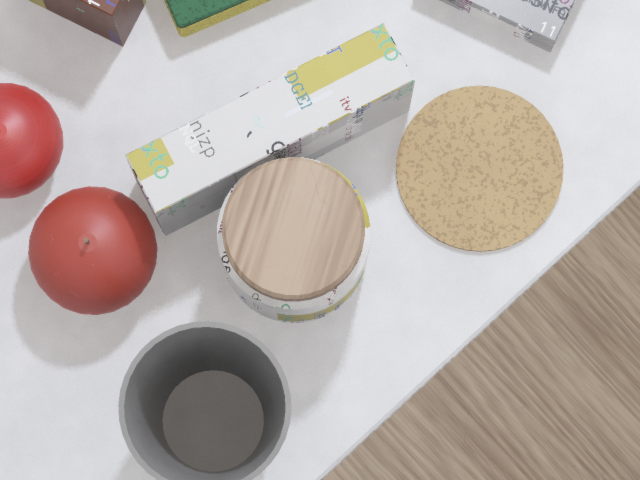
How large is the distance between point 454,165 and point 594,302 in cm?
69.1

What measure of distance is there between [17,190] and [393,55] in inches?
8.68

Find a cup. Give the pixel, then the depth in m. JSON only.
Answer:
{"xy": [204, 404], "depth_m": 1.382}

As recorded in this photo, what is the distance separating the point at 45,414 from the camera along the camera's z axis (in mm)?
1385

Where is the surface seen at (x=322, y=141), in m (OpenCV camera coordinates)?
(0.001, -0.054, 1.361)

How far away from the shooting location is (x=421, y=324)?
54.83 inches

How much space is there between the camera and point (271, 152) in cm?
131.8

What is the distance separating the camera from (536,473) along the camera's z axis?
2.049m

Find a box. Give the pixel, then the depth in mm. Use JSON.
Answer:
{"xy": [274, 126], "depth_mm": 1320}

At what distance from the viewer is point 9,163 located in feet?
4.427

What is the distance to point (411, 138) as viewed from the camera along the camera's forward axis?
140.3 centimetres

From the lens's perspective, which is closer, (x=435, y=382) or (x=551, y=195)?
(x=551, y=195)

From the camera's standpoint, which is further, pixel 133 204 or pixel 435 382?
pixel 435 382

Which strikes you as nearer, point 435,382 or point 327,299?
point 327,299

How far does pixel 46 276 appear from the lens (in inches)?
52.86

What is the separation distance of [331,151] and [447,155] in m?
0.066

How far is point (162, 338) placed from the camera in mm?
1281

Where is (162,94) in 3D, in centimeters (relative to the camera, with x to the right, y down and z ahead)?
(-8.9, -8.3, 141.1)

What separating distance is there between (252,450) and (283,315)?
82mm
